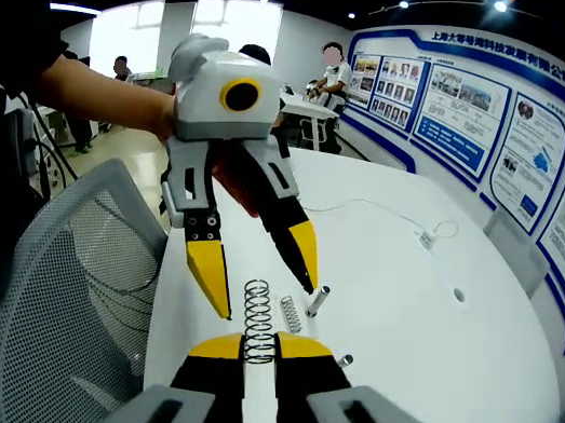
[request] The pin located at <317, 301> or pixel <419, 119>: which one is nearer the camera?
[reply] the pin located at <317, 301>
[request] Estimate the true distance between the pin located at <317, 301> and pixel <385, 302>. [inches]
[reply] 5.8 in
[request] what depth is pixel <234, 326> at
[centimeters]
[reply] 25.3 cm
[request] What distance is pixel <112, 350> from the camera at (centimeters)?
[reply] 19.1 cm
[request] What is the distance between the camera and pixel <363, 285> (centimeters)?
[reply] 35.8 cm
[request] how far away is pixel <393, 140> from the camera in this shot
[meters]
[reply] 2.887 m
